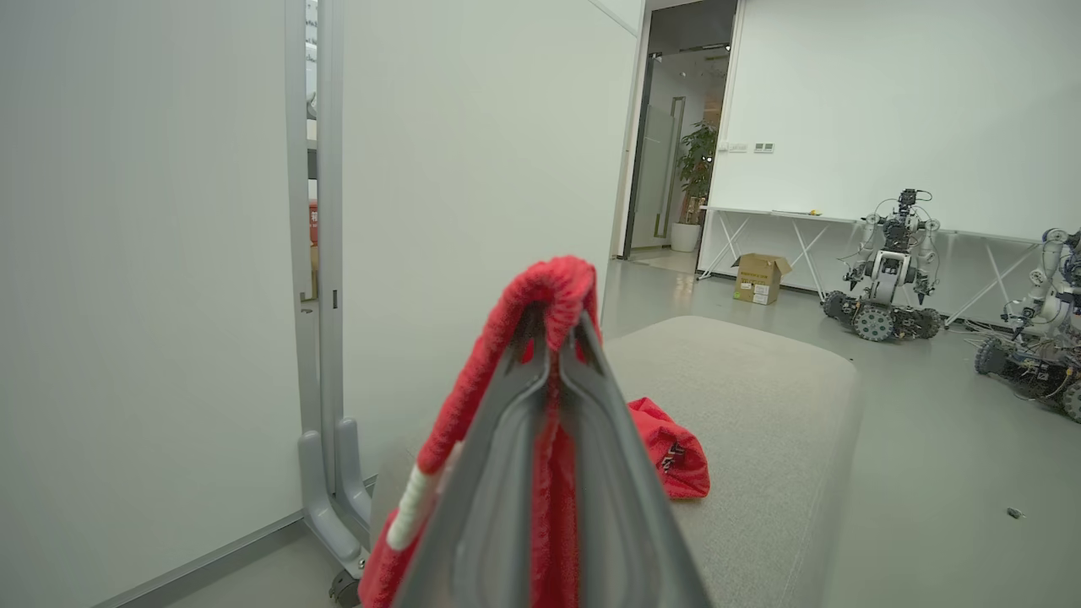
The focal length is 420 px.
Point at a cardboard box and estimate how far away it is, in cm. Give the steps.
Position in the image: (760, 277)
Edges: (737, 275), (780, 282)
Size in pixels = √((780 − 737)² + (282 − 275)²) = 44 px
Real size ≈ 32.6 cm
Distance from the camera = focal length × real size / size in pixels = 420 × 32.6 / 44 = 311.2 cm
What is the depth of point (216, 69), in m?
0.543
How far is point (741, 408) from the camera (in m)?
0.723
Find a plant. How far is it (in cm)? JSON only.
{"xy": [695, 169], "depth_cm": 489.6}
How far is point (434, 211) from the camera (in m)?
0.865
